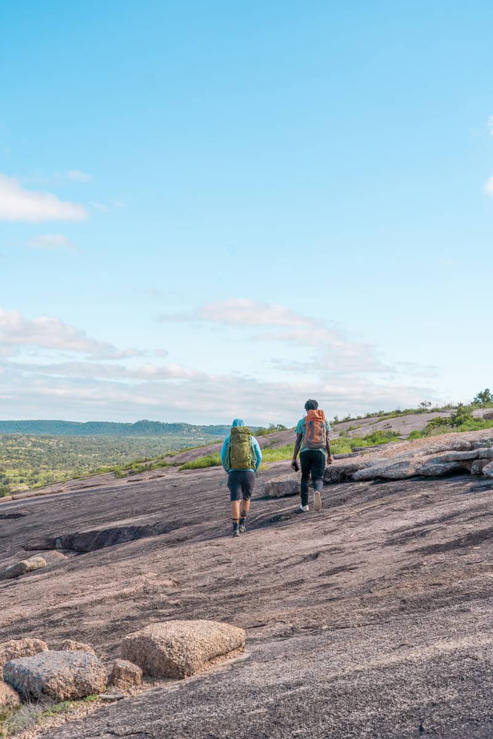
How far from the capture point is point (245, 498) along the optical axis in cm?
1334

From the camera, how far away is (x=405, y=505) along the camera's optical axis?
12.7m

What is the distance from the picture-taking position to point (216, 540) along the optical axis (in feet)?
43.0

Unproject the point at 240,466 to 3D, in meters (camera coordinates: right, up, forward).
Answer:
(-0.12, -1.93, 13.08)

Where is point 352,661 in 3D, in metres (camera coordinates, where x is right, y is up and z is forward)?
(0.96, -2.64, 5.95)

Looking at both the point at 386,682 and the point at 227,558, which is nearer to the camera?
the point at 386,682

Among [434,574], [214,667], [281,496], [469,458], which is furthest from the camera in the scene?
[281,496]

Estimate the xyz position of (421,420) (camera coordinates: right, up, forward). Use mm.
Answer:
(9771, -2868, 36688)

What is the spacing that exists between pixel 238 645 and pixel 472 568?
321 centimetres

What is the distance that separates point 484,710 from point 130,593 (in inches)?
254

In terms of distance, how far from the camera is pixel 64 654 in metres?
6.67

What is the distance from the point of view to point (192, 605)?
9133 millimetres

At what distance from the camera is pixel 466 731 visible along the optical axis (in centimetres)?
455

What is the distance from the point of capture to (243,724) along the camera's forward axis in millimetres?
5121

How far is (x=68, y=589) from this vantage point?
37.7 ft

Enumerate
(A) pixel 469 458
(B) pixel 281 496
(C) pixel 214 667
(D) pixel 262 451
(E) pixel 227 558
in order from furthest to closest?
(D) pixel 262 451 → (B) pixel 281 496 → (A) pixel 469 458 → (E) pixel 227 558 → (C) pixel 214 667

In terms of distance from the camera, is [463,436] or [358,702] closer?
[358,702]

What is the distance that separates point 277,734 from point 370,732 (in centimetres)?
69

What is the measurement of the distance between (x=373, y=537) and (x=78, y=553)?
31.8 ft

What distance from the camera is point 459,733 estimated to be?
454 centimetres

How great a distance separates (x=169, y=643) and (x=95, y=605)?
3762 mm

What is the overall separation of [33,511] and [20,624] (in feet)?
55.1

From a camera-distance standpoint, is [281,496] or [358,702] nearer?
[358,702]
